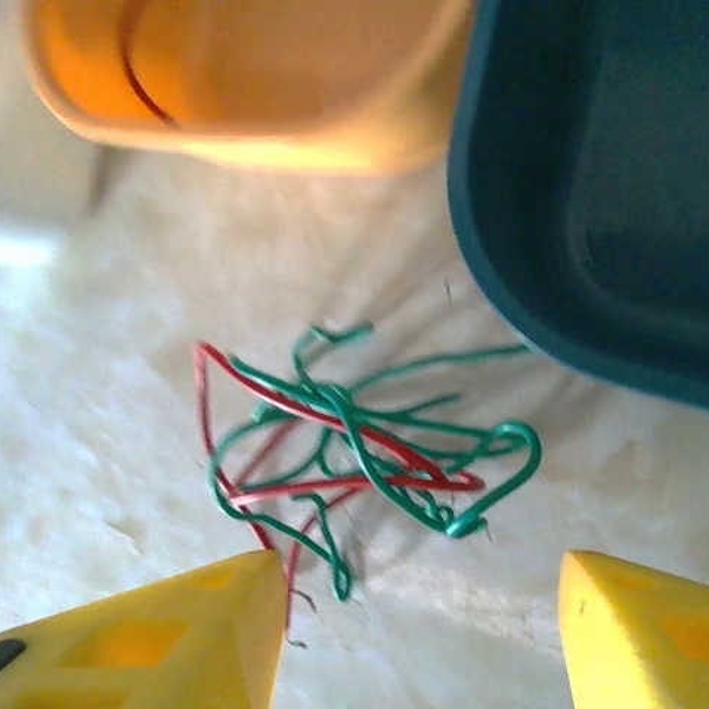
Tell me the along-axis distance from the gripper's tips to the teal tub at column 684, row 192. 0.107 m from the fingertips.
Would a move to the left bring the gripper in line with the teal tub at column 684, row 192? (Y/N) N.
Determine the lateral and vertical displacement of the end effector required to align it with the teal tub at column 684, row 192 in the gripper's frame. You'd move 0.079 m right and 0.043 m up.
